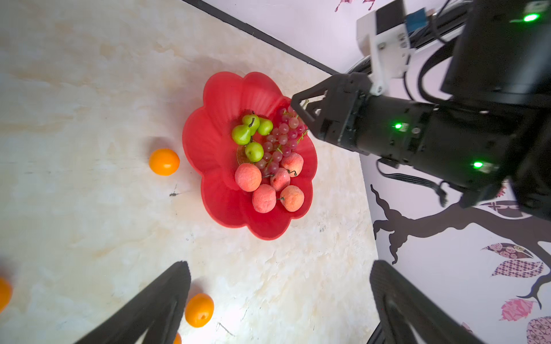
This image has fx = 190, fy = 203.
Imagine wiping the image blank with a sideways stroke beginning at the left border. Does the orange ball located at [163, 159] vanish ahead of the centre point?
Answer:
Yes
Could the gripper sweep through the whole left half of the photo and hit the orange ball?
Answer:
Yes
